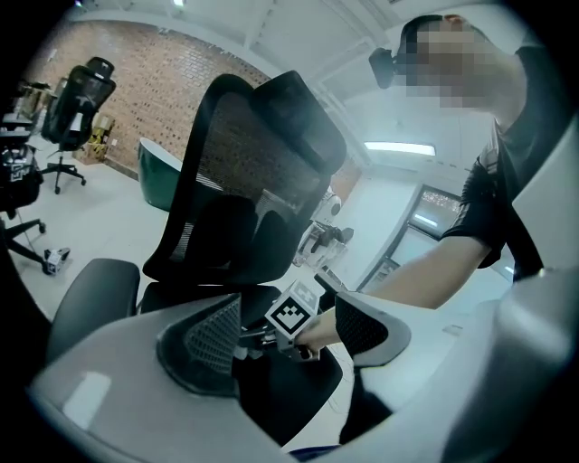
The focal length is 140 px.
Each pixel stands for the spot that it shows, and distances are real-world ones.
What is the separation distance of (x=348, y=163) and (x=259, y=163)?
3.155 m

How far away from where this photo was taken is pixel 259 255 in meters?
0.455

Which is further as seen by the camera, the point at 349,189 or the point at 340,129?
the point at 349,189

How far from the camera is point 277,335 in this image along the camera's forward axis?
223 millimetres

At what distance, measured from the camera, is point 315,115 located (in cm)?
33.7

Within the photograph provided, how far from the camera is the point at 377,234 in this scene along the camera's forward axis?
235.4 centimetres

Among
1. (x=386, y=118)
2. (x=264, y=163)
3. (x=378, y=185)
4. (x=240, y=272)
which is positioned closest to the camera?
(x=264, y=163)

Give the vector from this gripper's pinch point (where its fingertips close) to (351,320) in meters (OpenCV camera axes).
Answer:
(0.038, 0.015, -0.023)

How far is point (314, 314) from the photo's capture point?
20.5 cm

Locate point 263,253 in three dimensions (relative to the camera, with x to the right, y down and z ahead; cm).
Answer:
(-9.1, 8.2, 46.4)

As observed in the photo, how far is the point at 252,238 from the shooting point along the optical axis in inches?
16.22

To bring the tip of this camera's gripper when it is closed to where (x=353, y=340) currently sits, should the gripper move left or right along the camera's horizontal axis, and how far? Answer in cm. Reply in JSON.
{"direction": "right", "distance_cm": 4.1}

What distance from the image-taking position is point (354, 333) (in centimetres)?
8.3

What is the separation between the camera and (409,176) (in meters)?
2.130

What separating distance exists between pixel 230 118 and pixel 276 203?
0.264 meters

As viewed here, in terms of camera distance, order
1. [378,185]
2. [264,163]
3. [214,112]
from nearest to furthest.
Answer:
[214,112] < [264,163] < [378,185]

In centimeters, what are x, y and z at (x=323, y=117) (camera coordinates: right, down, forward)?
(10.6, -35.8, 35.4)

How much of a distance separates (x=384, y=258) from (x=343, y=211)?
1425 millimetres

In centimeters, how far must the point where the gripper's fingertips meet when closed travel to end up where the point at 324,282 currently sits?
39.1

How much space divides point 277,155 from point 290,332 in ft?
1.393

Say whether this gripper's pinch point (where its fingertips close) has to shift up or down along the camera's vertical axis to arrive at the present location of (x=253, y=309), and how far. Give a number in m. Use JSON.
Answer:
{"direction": "down", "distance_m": 0.211}

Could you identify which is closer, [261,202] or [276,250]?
[261,202]

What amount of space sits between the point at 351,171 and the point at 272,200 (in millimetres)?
3210

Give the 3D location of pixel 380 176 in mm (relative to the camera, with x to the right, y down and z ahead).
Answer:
(2041, -1206, 2648)

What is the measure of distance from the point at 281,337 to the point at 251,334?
6.4 centimetres

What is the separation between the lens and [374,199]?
2625 millimetres
